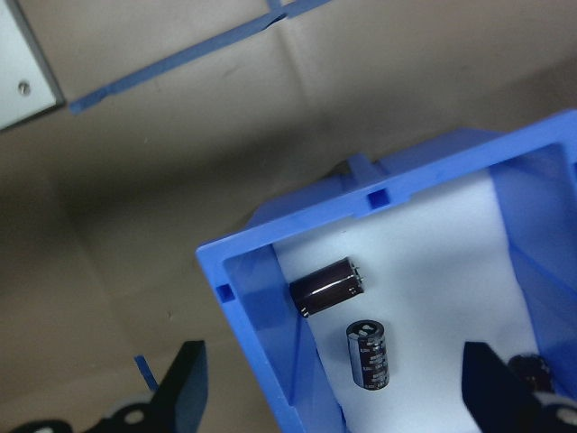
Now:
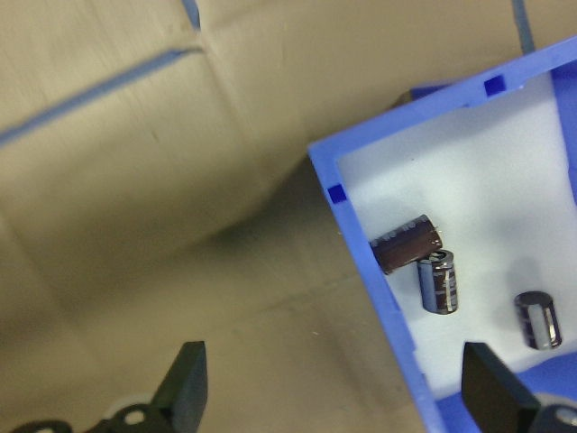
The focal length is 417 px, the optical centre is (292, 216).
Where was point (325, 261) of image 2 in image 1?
out of view
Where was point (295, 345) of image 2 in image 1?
out of view
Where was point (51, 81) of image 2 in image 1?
out of view
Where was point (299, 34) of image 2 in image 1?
out of view
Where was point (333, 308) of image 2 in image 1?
out of view
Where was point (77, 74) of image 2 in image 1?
out of view
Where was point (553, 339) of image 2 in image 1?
out of view
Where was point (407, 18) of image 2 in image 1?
out of view
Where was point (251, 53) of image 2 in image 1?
out of view
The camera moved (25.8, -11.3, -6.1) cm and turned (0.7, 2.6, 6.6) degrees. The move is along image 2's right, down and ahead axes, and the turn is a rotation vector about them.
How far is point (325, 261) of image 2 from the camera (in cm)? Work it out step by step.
In image 1: out of view, so can't triangulate
Estimated depth ≈ 39.1 cm
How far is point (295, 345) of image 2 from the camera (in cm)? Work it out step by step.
In image 1: out of view, so can't triangulate
Estimated depth ≈ 41.4 cm
